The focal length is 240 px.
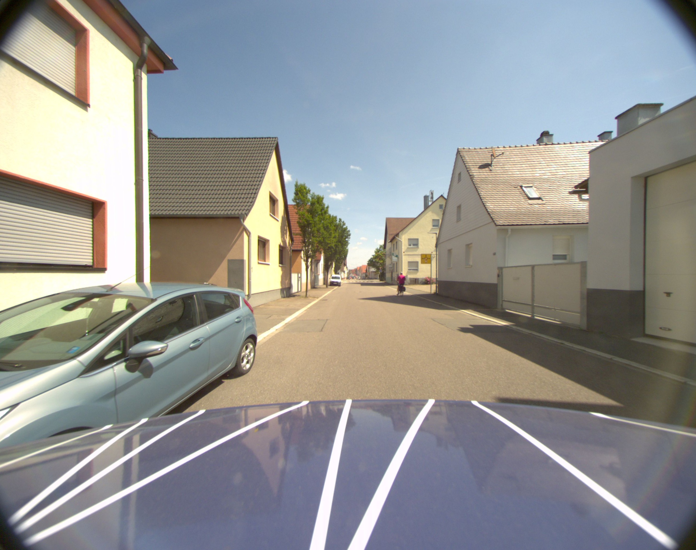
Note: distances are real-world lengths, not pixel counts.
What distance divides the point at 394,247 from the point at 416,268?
26.3ft

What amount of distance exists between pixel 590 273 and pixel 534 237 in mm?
4916

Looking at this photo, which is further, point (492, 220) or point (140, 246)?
point (492, 220)

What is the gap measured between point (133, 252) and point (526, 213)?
560 inches

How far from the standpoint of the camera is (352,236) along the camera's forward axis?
97.3ft

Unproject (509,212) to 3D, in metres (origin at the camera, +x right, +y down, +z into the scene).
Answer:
(7.45, -3.02, 11.39)

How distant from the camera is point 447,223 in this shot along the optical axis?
17228 mm

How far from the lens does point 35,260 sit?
12.0 feet

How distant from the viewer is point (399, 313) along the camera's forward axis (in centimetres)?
1119

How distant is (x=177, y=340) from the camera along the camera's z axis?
2.96 metres

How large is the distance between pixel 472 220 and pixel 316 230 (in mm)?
9071

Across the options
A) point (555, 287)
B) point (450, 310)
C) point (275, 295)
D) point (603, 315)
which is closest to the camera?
point (603, 315)

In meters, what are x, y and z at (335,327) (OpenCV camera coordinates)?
(-0.47, 1.64, 8.04)

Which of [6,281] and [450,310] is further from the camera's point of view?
[450,310]

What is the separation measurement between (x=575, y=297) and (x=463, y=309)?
5265mm

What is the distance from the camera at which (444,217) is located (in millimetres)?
17652

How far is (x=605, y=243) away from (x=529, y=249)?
16.2 feet

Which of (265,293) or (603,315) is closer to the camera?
(603,315)

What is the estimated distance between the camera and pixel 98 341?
9.74 ft

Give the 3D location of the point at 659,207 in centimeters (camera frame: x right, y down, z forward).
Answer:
(672, -151, 529)

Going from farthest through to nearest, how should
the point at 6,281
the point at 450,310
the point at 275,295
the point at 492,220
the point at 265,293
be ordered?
the point at 275,295, the point at 265,293, the point at 450,310, the point at 492,220, the point at 6,281

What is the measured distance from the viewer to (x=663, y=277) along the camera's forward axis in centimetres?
520

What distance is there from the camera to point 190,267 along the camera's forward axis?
10338 mm
